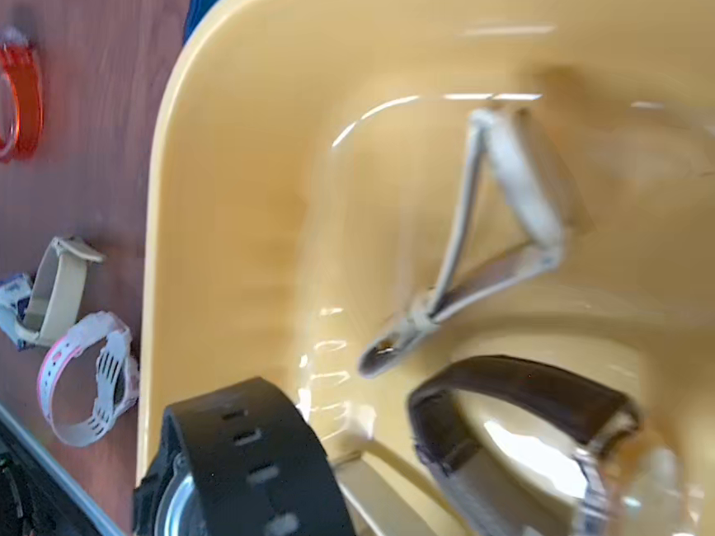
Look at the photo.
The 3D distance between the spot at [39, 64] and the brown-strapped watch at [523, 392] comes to 31.5 centimeters.
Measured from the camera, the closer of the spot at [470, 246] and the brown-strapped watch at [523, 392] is the brown-strapped watch at [523, 392].
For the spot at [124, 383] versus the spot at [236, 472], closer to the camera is the spot at [236, 472].
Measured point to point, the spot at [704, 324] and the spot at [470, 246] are 6.0 centimeters apart.
